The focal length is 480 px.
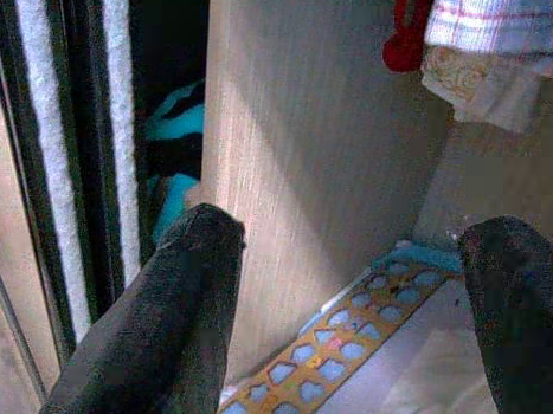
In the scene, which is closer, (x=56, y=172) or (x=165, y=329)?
(x=165, y=329)

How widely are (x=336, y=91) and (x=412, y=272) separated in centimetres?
30.8

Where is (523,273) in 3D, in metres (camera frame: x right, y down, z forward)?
(0.038, 0.010, 0.071)

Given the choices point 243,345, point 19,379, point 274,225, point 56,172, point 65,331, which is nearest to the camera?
point 56,172

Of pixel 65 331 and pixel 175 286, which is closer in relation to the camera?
pixel 175 286

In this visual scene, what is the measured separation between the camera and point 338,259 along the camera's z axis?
1.975ft

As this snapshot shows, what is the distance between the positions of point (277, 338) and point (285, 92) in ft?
1.107

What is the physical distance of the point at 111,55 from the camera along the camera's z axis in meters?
0.232

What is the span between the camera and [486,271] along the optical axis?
3.42 inches

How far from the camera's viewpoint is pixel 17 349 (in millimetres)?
885

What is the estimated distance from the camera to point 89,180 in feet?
0.911

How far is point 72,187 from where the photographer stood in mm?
277

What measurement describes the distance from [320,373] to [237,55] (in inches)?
14.66

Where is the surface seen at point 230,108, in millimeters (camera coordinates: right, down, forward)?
(-35, -76, 374)

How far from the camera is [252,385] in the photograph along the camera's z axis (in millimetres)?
572

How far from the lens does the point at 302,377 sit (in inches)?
21.84

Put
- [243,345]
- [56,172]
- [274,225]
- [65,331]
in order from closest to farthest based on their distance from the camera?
1. [56,172]
2. [65,331]
3. [274,225]
4. [243,345]

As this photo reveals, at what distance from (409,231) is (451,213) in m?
0.070

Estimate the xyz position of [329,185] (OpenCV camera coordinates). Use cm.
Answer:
(5.7, -2.3, 50.5)

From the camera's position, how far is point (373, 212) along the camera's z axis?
595 millimetres

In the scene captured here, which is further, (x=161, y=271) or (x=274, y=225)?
(x=274, y=225)

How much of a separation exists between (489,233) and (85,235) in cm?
26.4

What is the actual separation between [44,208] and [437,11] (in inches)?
9.44
